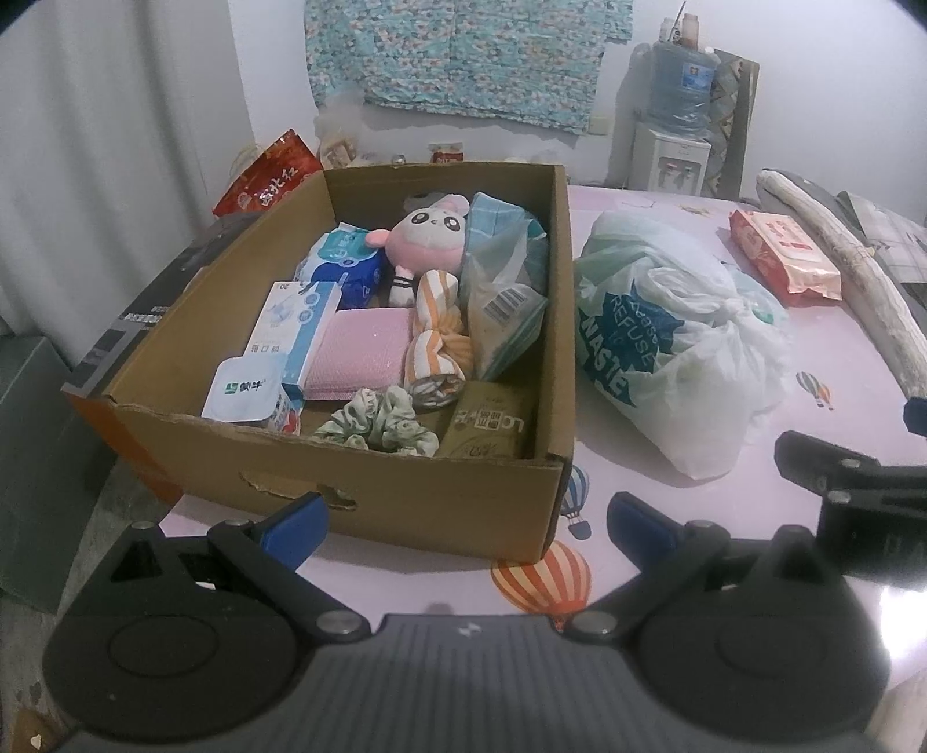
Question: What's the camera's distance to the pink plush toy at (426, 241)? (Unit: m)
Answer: 0.416 m.

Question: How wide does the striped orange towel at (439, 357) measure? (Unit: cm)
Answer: Roughly 4.5 cm.

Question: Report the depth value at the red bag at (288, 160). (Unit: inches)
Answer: That's 49.7 in.

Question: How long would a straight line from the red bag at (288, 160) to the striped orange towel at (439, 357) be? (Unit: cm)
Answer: Estimated: 136.4 cm.

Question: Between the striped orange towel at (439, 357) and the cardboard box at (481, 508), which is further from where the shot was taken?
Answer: That's the striped orange towel.

